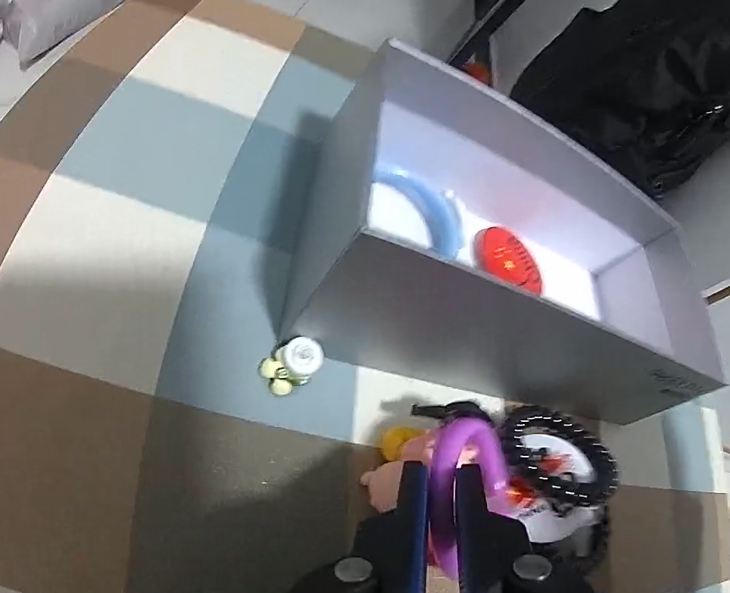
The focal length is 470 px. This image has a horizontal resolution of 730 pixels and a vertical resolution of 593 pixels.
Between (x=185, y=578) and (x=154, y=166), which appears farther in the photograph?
(x=154, y=166)

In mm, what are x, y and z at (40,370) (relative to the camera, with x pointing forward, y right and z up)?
(108, -93, -16)

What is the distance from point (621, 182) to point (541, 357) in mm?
110

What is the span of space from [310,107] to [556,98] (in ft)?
1.332

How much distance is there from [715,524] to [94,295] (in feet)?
1.138

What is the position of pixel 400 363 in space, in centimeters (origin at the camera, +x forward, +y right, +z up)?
(15.5, 1.2, -2.2)

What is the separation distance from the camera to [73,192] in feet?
0.446

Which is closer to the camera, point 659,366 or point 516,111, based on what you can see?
point 659,366

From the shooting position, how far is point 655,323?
0.681 feet

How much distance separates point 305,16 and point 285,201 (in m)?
1.095

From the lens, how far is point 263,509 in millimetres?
120

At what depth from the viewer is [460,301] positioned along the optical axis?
0.120 metres

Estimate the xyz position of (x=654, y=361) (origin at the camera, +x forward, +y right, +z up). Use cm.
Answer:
(14.3, 10.3, -2.1)

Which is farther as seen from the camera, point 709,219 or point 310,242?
point 709,219

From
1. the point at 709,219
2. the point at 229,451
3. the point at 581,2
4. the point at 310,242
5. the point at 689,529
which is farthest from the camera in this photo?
the point at 581,2

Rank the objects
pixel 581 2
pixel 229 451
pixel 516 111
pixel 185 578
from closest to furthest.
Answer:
1. pixel 185 578
2. pixel 229 451
3. pixel 516 111
4. pixel 581 2

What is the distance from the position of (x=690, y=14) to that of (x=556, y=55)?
0.217 meters

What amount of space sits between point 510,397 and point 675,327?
0.101 metres

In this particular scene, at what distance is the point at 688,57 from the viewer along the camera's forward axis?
0.337m

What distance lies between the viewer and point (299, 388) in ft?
0.471

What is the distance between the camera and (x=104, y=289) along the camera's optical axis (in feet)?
0.420

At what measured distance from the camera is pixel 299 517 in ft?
0.403

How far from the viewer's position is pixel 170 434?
0.119 m
